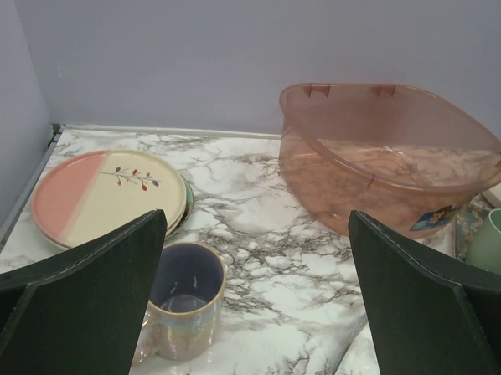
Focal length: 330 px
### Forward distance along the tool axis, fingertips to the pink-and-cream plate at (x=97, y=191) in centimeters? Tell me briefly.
22.2 centimeters in the pointing direction.

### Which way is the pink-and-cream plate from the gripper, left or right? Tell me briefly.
The answer is left.

